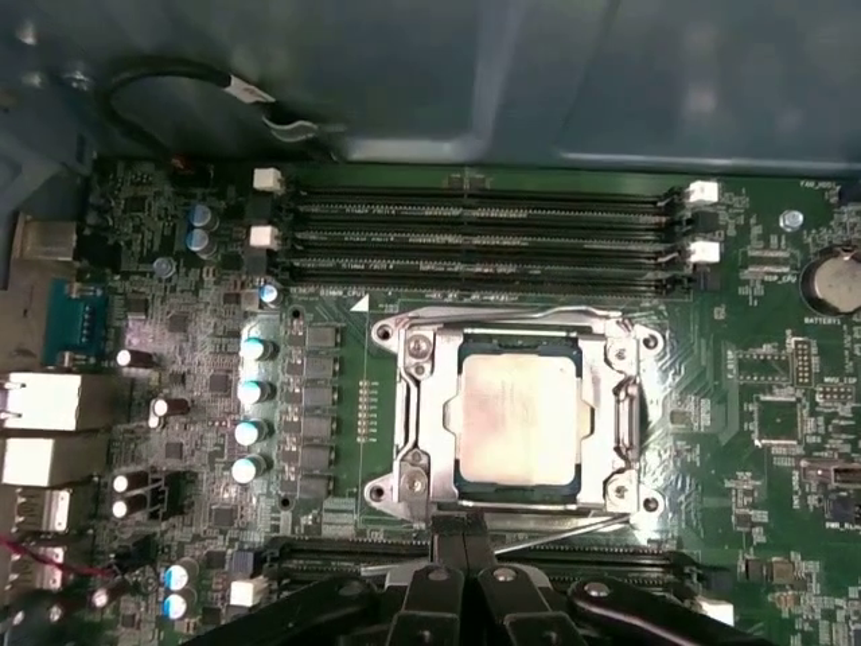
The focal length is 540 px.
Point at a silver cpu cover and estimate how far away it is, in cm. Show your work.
Position in the image: (498, 417)
Edge pixels: (396, 415), (638, 415)
Size in the image = 638 - 396 = 242 px
Real size ≈ 8.2 cm
Distance = focal length · real size / size in the image = 540 · 8.2 / 242 = 18.3 cm
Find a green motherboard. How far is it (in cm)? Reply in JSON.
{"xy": [748, 456], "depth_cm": 18.4}
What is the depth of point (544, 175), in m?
0.194
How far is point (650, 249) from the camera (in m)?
0.189
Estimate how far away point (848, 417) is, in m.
0.185
